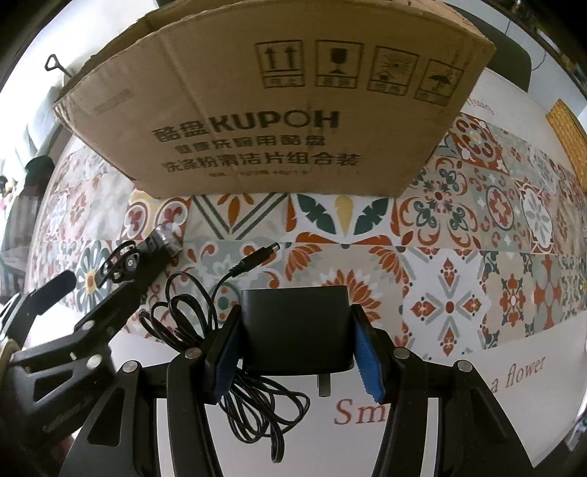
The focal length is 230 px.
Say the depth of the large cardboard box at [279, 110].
Maybe 0.092 m.
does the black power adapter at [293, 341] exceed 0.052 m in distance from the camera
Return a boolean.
True
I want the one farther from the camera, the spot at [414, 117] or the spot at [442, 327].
The spot at [442, 327] is deeper.
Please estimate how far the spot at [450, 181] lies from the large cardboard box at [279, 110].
I get 0.183 m.
